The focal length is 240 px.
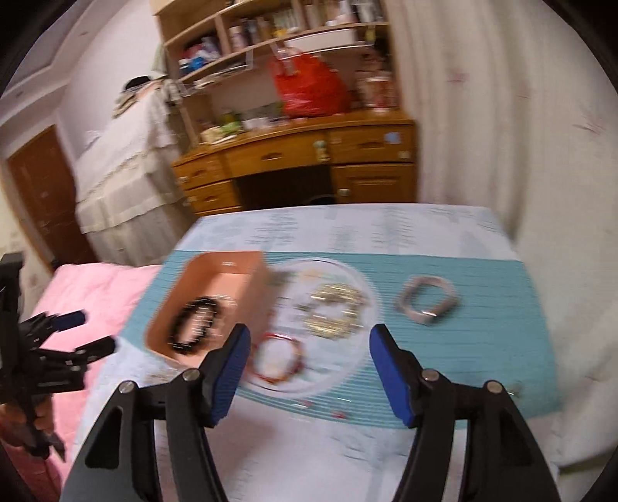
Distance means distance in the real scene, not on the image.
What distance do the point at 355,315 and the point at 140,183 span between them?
1374mm

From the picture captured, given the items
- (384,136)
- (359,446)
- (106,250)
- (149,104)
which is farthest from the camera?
(106,250)

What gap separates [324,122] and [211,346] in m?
0.87

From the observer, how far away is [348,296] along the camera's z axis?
28.3 centimetres

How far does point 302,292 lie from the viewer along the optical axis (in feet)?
1.03

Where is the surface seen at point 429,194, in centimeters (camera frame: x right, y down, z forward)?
(40.7, -24.6, 70.9)

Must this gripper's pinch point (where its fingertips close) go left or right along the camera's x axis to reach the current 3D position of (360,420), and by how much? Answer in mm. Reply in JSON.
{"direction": "right", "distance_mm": 46}

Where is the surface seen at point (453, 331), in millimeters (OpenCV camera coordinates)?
(160, 74, 223)

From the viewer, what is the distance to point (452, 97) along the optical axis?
0.37 meters

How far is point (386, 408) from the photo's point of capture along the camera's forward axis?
0.19 metres

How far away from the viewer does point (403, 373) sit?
7.6 centimetres

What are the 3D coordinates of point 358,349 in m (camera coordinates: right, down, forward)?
(0.052, 0.090, 0.239)

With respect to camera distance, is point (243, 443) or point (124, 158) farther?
point (124, 158)

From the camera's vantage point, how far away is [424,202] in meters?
0.78

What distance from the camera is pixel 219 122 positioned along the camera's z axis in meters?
1.27

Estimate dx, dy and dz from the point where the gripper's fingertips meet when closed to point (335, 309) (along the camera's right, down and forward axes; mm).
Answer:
(30, 16, 153)

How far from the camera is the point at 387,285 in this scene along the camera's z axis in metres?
0.29

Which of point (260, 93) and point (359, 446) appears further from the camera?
point (260, 93)

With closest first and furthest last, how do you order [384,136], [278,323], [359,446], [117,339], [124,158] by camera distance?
1. [359,446]
2. [278,323]
3. [117,339]
4. [384,136]
5. [124,158]

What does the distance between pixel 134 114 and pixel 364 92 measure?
1361 millimetres

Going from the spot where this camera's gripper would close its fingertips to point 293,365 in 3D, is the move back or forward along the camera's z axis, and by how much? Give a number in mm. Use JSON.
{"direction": "forward", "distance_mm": 111}

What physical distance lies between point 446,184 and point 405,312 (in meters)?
0.48

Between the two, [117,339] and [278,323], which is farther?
[117,339]

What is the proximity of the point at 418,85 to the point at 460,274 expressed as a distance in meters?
0.70

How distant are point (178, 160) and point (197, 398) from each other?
4.358 feet

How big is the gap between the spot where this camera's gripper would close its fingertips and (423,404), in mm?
77

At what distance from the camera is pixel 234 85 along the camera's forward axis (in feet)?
3.67
